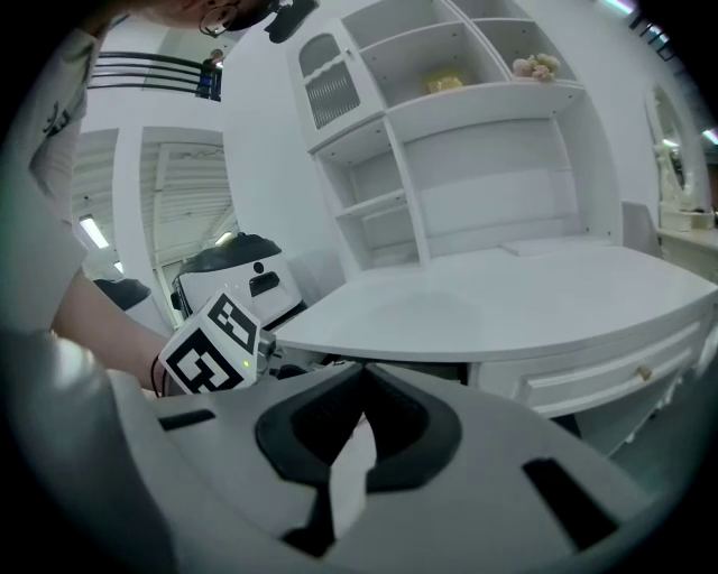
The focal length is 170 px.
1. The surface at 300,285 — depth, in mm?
1116 mm.
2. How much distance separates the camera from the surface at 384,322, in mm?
289 mm.
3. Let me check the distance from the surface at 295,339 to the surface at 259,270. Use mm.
525 mm.
